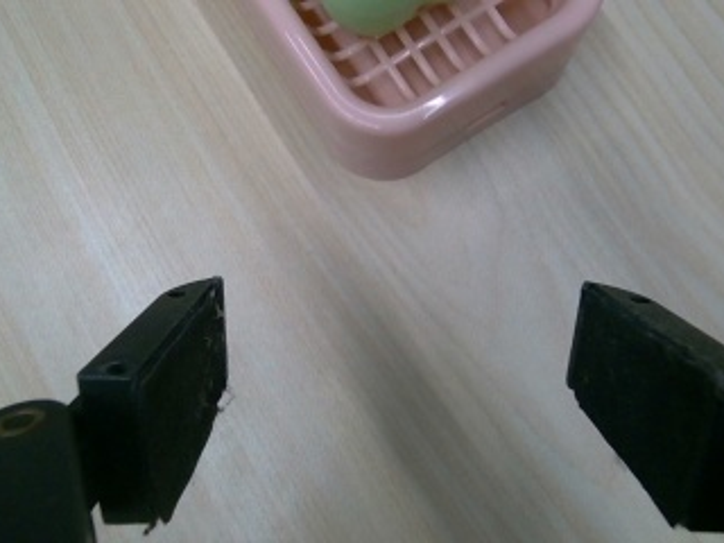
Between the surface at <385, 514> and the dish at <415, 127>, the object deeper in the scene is the surface at <385, 514>.
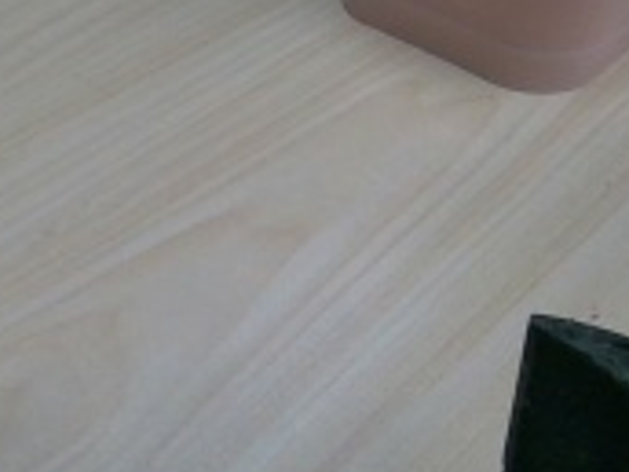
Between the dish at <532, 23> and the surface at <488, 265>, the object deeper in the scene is the dish at <532, 23>.
